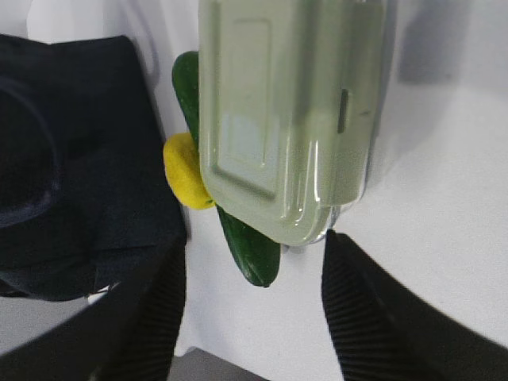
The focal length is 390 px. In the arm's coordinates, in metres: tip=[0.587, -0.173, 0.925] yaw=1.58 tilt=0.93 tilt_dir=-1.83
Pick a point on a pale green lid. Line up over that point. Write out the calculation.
Pale green lid: at (290, 69)
Going straight down, the gripper lands at: (432, 196)
Gap right in the picture ~ -0.035 m
Gap up in the picture ~ 0.060 m
Picture right, in the arm's axes = (cos(yaw), sin(yaw)) = (cos(1.58), sin(1.58)) = (-0.009, 1.000)
Picture up, in the arm's axes = (-sin(yaw), cos(yaw)) = (-1.000, -0.009)
Move = gap right * picture right + gap up * picture up = -0.035 * (-0.009, 1.000) + 0.060 * (-1.000, -0.009) = (-0.060, -0.036) m
Target = tip + move = (0.587, -0.173) + (-0.060, -0.036) = (0.527, -0.209) m
Distance to move = sqrt((-0.060)**2 + (-0.036)**2) = 0.070 m
Already lined up (within 0.02 m)? 0.070 >= 0.02, so no
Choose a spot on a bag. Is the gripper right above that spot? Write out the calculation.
Bag: at (89, 205)
Going straight down, the gripper lands at: (432, 196)
Gap right in the picture ~ -0.262 m
Gap up in the picture ~ -0.049 m
Picture right, in the arm's axes = (cos(yaw), sin(yaw)) = (cos(1.58), sin(1.58)) = (-0.009, 1.000)
Picture up, in the arm's axes = (-sin(yaw), cos(yaw)) = (-1.000, -0.009)
Move = gap right * picture right + gap up * picture up = -0.262 * (-0.009, 1.000) + (-0.049) * (-1.000, -0.009) = (0.051, -0.262) m
Target = tip + move = (0.587, -0.173) + (0.051, -0.262) = (0.638, -0.435) m
Distance to move = sqrt(0.051**2 + (-0.262)**2) = 0.267 m
Lined up (within 0.02 m)? 0.267 >= 0.02, so no
